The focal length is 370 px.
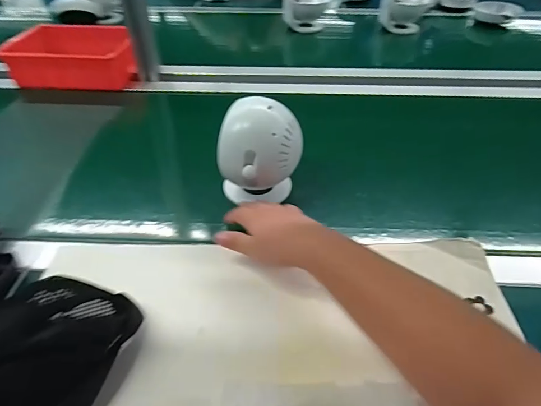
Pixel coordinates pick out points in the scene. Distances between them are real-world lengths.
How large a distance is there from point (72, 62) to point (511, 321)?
2.661 ft

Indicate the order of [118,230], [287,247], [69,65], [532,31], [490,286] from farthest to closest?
1. [532,31]
2. [69,65]
3. [118,230]
4. [490,286]
5. [287,247]

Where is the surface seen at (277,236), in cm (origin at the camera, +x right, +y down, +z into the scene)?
(0.7, 3.3, 36.5)

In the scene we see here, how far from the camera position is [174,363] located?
13.43 inches

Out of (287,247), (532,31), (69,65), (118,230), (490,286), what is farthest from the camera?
(532,31)

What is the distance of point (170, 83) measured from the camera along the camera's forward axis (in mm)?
794

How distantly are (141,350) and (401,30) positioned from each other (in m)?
1.027

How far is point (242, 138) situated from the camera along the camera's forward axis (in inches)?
16.67

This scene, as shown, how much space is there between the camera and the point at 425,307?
284 mm

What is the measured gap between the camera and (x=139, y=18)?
691mm

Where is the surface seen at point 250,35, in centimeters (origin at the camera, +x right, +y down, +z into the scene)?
(-7.2, -61.0, 133.7)

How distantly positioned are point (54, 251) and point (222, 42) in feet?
4.381

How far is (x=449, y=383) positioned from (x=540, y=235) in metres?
0.304

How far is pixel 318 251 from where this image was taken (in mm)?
344

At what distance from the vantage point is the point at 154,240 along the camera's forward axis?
0.467 metres

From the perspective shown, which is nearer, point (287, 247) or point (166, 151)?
point (287, 247)

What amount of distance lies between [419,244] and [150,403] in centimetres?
33.5

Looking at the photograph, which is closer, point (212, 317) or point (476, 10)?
point (212, 317)

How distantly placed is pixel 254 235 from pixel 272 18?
113.6 cm

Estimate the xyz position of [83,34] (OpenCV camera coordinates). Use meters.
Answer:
(-0.436, -0.394, 0.857)

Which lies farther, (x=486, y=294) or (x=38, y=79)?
(x=38, y=79)

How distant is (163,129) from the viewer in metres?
0.823

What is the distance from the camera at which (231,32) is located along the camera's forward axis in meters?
1.453
